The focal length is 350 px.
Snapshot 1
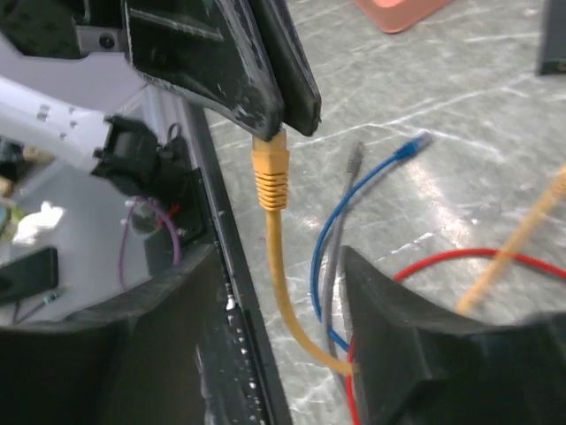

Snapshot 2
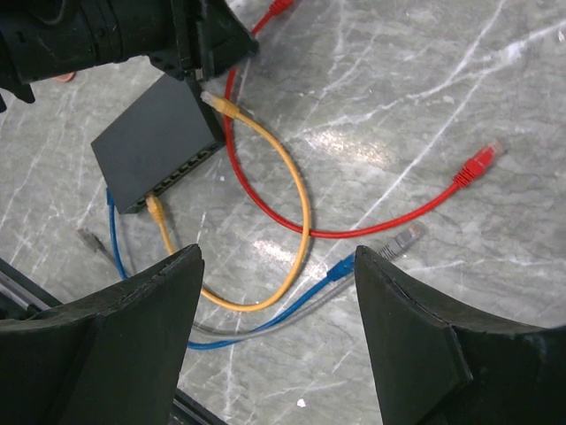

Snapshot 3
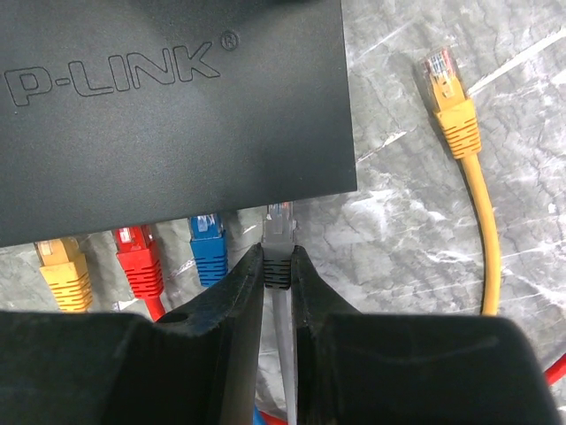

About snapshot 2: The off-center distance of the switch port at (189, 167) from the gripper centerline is 4.2 inches left.
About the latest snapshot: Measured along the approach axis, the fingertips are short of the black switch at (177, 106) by 0.5 inches.
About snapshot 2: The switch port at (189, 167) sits 15.1 inches from the camera.
